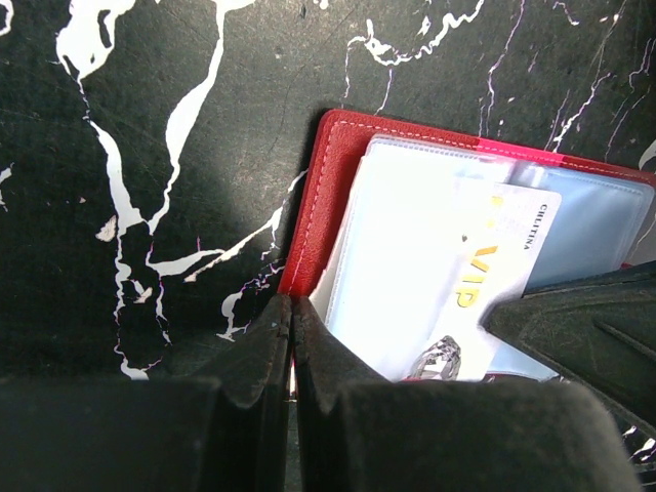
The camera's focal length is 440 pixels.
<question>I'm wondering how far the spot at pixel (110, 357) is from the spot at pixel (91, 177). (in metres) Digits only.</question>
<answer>0.058</answer>
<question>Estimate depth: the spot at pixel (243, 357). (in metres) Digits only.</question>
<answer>0.090</answer>
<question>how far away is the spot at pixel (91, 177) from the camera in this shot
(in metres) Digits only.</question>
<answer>0.110</answer>
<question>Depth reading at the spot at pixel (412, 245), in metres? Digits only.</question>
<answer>0.151</answer>
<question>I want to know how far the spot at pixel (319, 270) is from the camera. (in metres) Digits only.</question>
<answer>0.147</answer>
